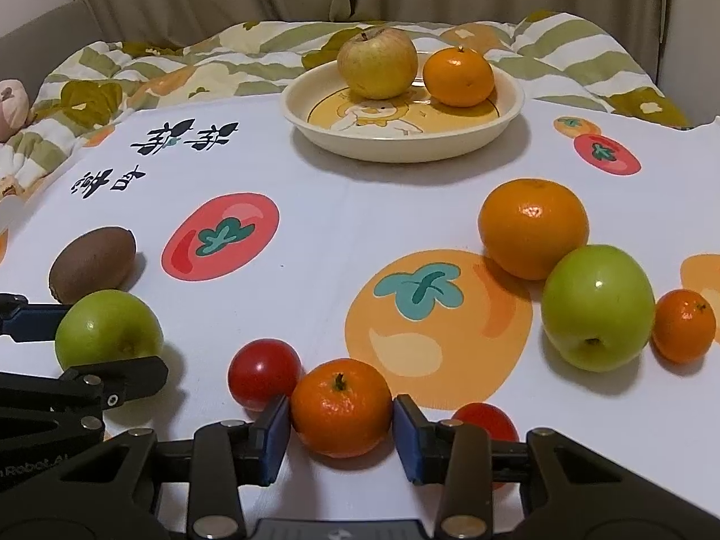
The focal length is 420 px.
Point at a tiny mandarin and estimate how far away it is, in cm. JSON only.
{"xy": [683, 325], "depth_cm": 14.8}
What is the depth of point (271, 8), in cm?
119.0
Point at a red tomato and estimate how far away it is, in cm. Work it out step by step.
Pixel: (263, 371)
Endpoints: (229, 391), (297, 354)
Size in pixels = sqrt((297 - 229)**2 + (391 - 354)**2) = 77 px
True size ~ 3.3 cm
Distance = focal length * true size / size in pixels = 420 * 3.3 / 77 = 18.0 cm
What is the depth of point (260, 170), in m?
0.31
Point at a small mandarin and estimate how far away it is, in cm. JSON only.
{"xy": [340, 406], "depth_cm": 13.1}
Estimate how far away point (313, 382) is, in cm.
13.8
